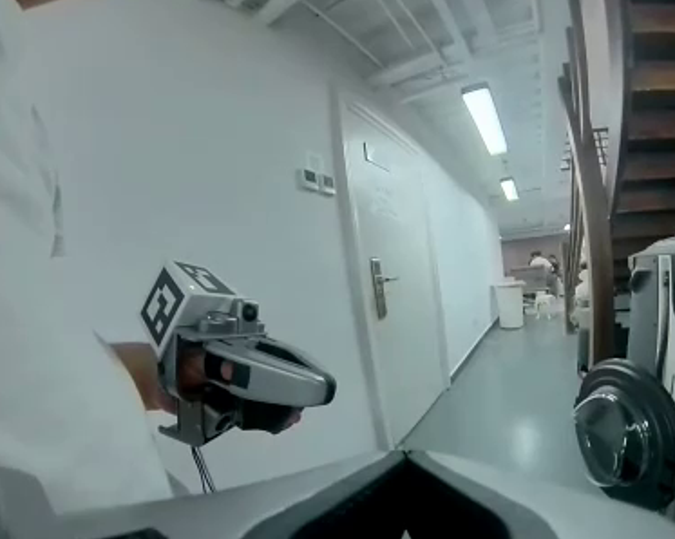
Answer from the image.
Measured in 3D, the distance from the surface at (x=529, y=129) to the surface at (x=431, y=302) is two hundred forty-nine centimetres.
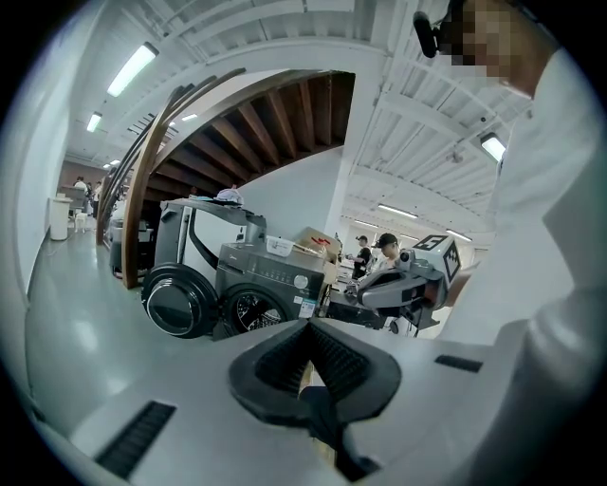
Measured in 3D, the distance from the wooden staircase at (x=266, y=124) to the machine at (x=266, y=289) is one hundred seventy-two centimetres.
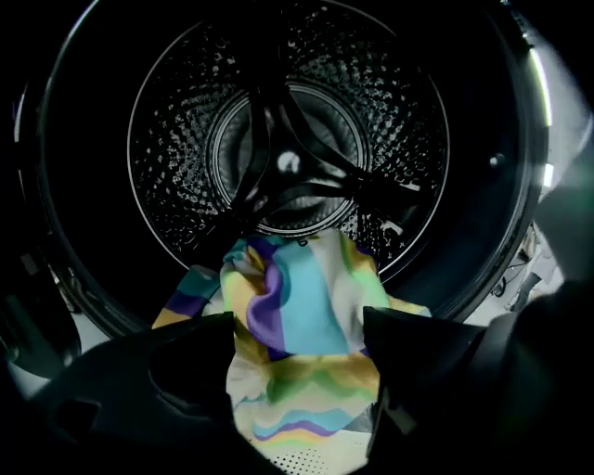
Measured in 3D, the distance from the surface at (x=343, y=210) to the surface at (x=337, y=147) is twenty-one centimetres.
